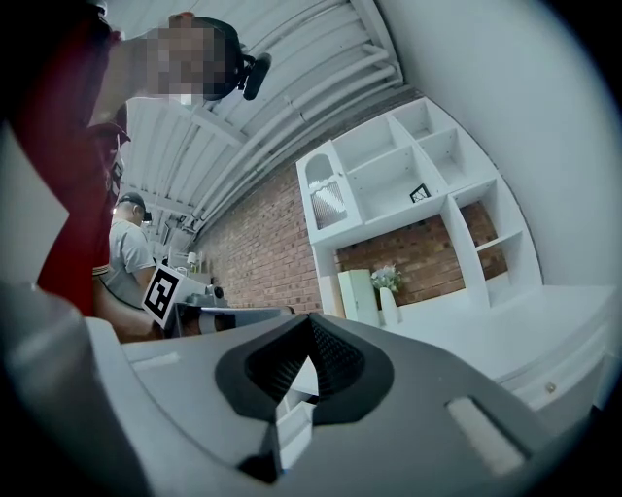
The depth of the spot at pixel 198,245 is 113.2 inches.
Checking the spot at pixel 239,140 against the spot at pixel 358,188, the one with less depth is the spot at pixel 358,188.
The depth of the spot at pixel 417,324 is 22.1 inches.
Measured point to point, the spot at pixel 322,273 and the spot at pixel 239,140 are 70.2 inches apart.
